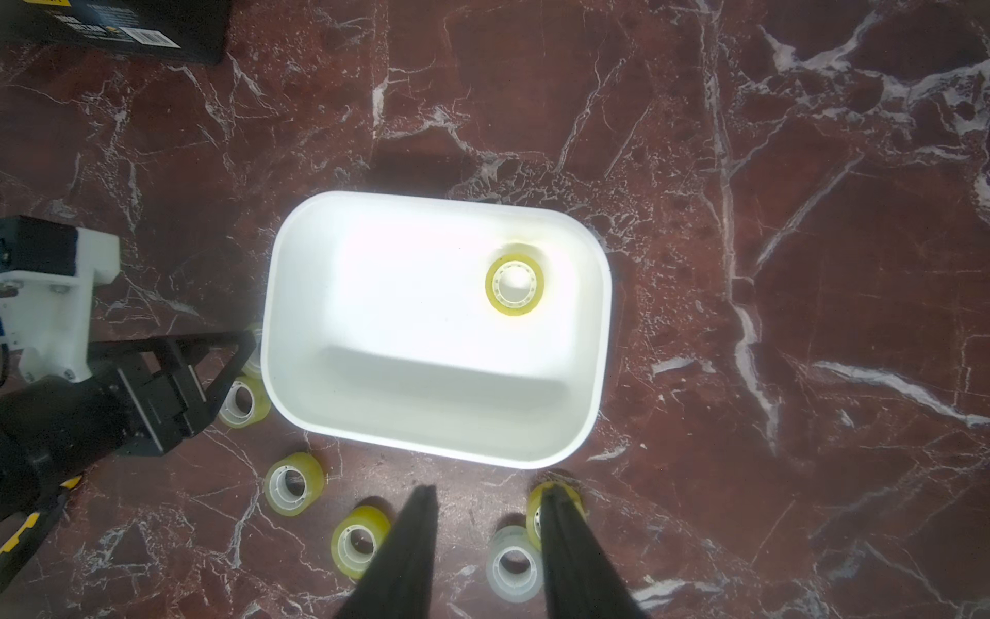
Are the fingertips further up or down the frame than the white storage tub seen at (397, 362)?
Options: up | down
down
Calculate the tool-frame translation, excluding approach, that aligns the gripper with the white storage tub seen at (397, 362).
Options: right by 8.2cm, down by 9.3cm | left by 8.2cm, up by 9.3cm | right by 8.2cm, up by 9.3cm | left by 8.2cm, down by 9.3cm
left by 8.2cm, down by 9.3cm
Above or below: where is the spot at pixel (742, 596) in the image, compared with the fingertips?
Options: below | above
below
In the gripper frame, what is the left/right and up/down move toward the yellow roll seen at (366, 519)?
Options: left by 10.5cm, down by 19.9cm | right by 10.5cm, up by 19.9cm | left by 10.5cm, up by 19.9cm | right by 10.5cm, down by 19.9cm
left by 10.5cm, down by 19.9cm
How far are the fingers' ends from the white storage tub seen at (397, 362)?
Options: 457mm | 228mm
228mm
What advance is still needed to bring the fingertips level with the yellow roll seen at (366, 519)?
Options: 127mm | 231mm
127mm
